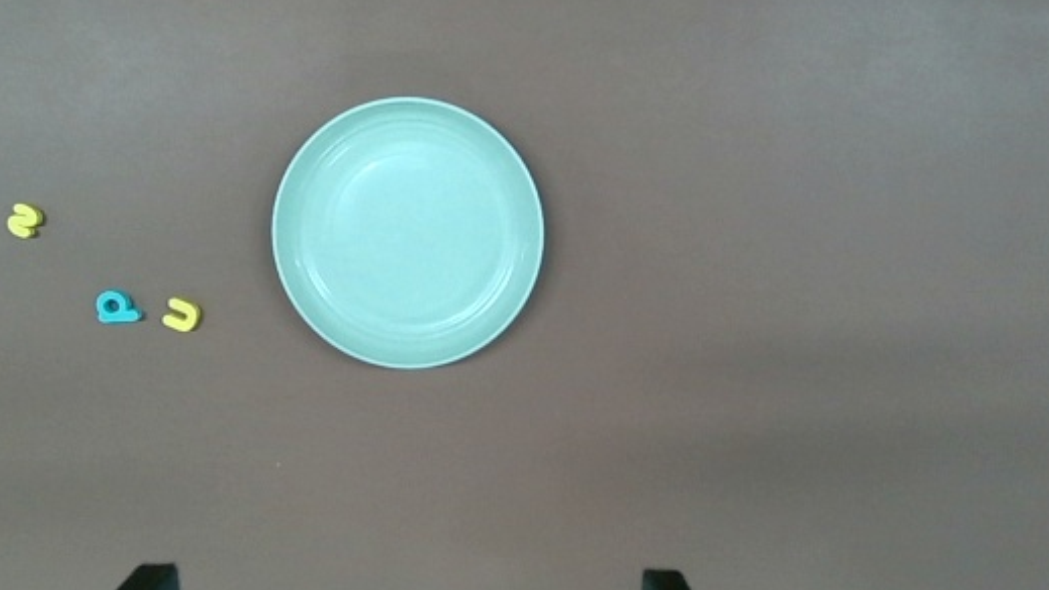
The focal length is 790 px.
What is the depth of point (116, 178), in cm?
59.3
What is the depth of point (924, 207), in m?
0.587
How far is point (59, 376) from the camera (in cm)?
62.1
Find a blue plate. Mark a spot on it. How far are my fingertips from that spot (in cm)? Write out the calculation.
Where the fingertips would meet: at (418, 586), depth ≈ 16.4 cm
Blue plate: at (409, 233), depth ≈ 59.0 cm
Ahead = object depth - fingertip depth = 59.0 - 16.4 = 42.6 cm
Right of the fingertips ≈ -3.5 cm
Down from the fingertips ≈ -11.2 cm
Total distance = sqrt(ahead^2 + right^2 + down^2) = sqrt(42.6^2 + (-3.5)^2 + (-11.2)^2) = 44.2 cm
